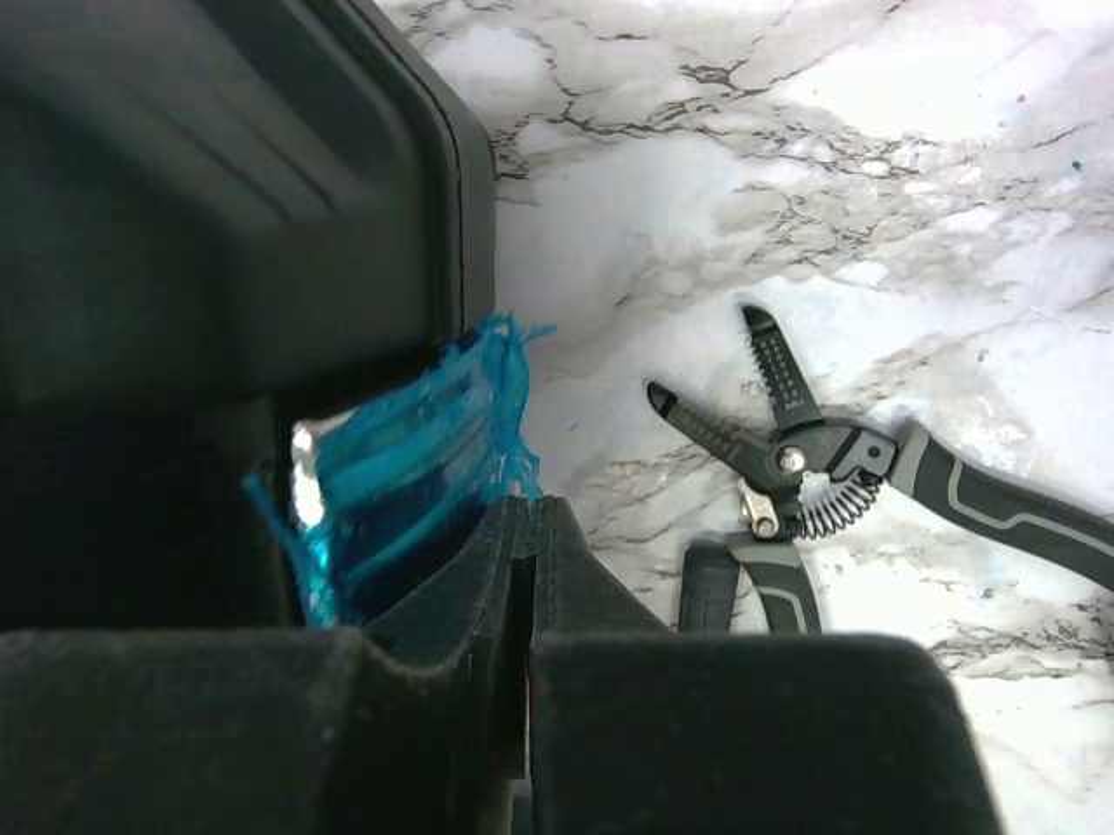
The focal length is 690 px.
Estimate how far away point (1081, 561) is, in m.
0.20
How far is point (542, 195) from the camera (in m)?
0.21
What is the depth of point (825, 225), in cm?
19.8
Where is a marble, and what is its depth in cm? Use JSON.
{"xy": [876, 169], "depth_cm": 19.0}
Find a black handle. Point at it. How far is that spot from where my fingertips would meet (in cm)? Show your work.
Where the fingertips would meet: at (533, 511), depth ≈ 14.9 cm
Black handle: at (965, 494), depth ≈ 20.2 cm
Forward = object depth − fingertip depth = 20.2 − 14.9 = 5.3 cm
Right of the fingertips ≈ 12.6 cm
Down from the fingertips ≈ 0.2 cm
Total distance = √(forward² + right² + down²) = √(5.3² + 12.6² + 0.2²) = 13.7 cm
